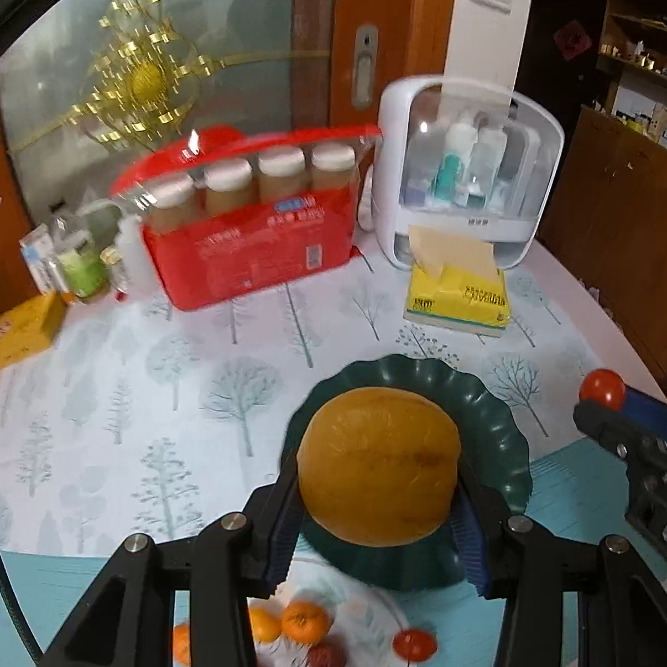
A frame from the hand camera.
Operator: Imagine the robot picked up the large yellow-orange fruit at (378, 455) and placed it at the dark green scalloped plate at (495, 447). Would it have moved the object closer to the camera or farther from the camera?
Robot: Farther.
Operator: Which way along the image's horizontal axis does the dark green scalloped plate at (495, 447) need to go to meet the large yellow-orange fruit at (378, 455)? Reply with left or right.
Robot: Left.
Operator: Is the large yellow-orange fruit at (378, 455) narrow enough to fit in a gripper that opens to 2 cm? Write 1 for yes and 0 for no.
Robot: 0
